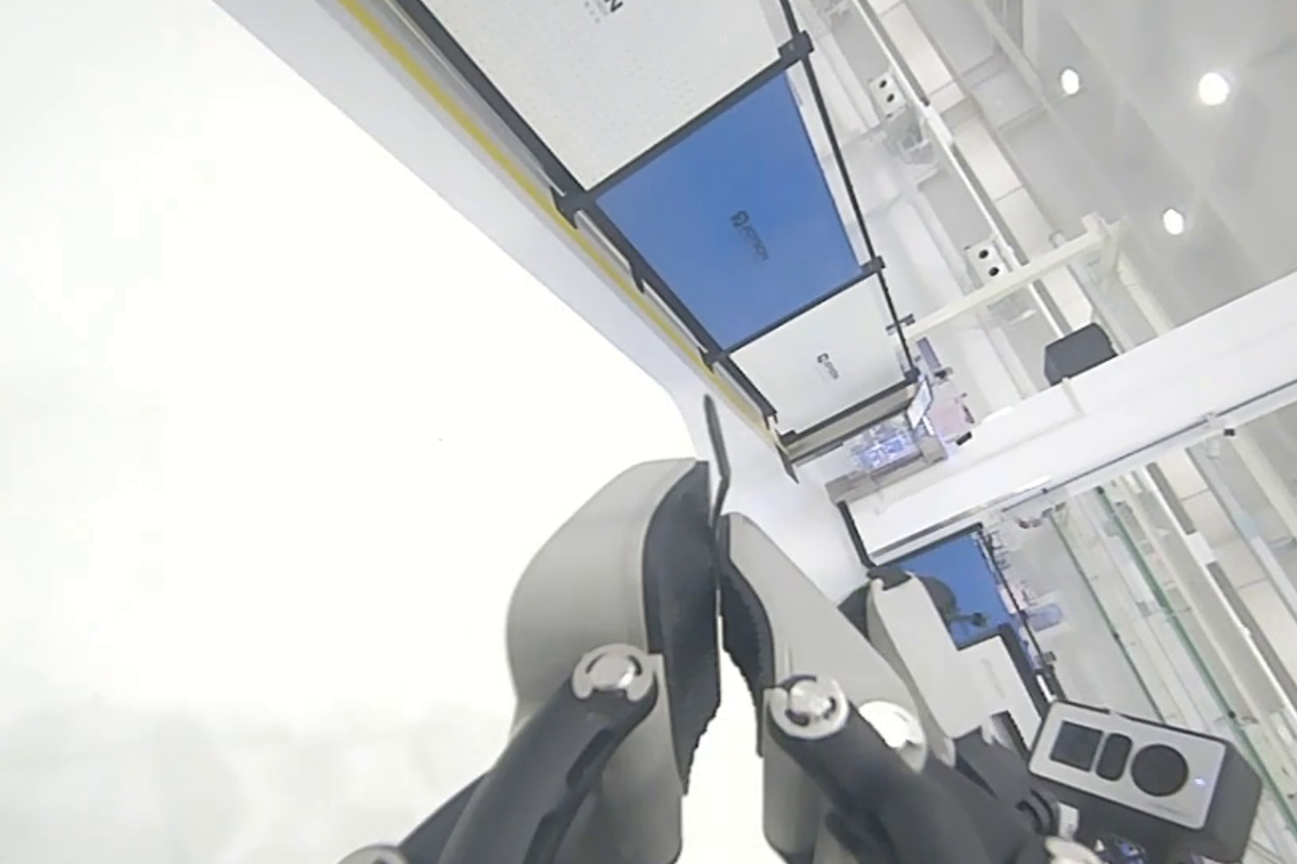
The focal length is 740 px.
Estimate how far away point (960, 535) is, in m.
3.499
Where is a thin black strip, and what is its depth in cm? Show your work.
Pixel: (623, 170)
Edge pixels: (615, 185), (808, 40)
Size in pixels = sqrt((808 - 615)^2 + (185 - 40)^2) = 241 px
Real size ≈ 70.1 cm
Distance = focal length * real size / size in pixels = 740 * 70.1 / 241 = 215.2 cm
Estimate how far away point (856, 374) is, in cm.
352.1
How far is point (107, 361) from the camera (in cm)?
22.9
